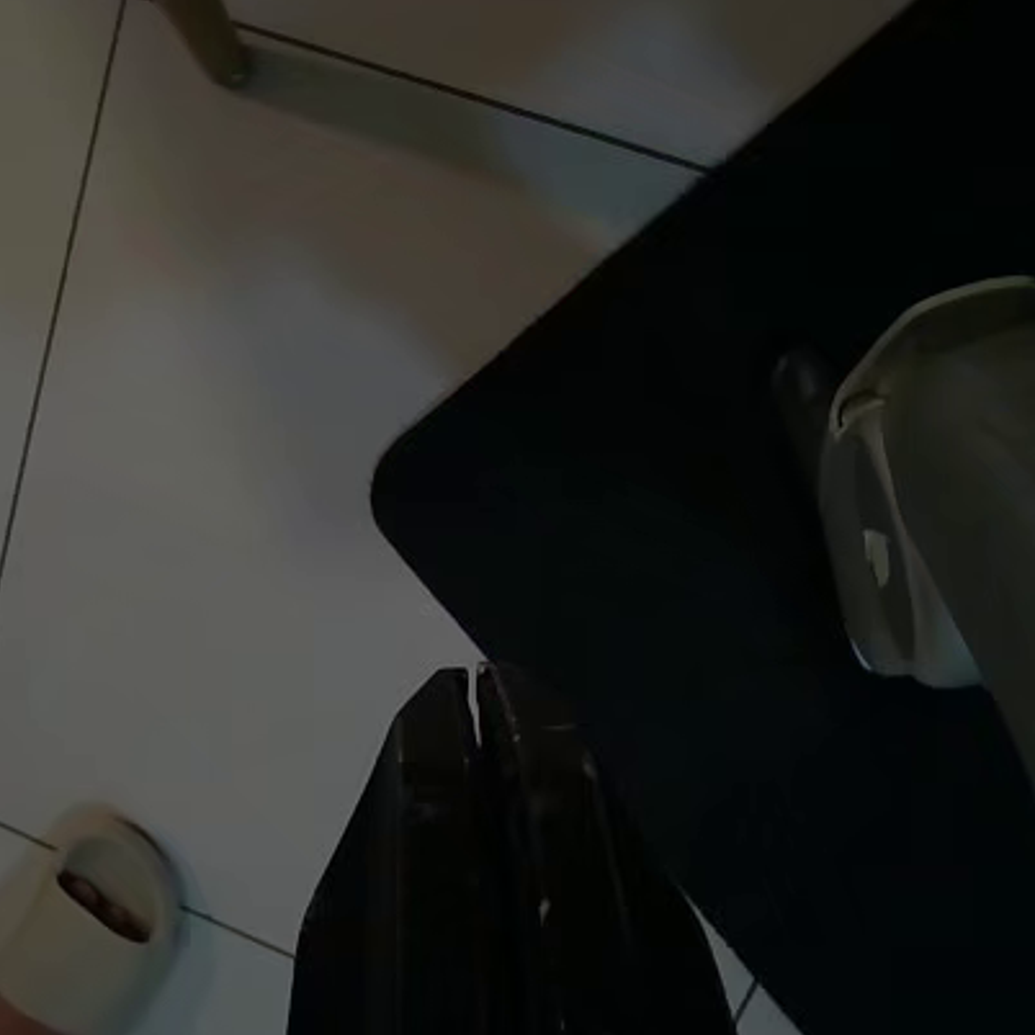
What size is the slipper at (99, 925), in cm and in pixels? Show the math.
Actual span ≈ 13.4 cm
Opposite edges: (52, 1029), (142, 832)
Span in the image = √((142 - 52)² + (1029 - 832)²) = 217 px
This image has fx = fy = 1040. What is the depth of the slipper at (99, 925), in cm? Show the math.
Depth = focal length · actual span / span in the image = 1040 · 13.4 / 217 = 64.2 cm
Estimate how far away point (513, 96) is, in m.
0.543
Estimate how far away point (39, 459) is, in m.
0.633
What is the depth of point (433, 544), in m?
0.599
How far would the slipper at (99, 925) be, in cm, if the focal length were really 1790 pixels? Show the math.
Depth = focal length · actual span / span in the image = 1790 · 13.4 / 217 = 110.5 cm
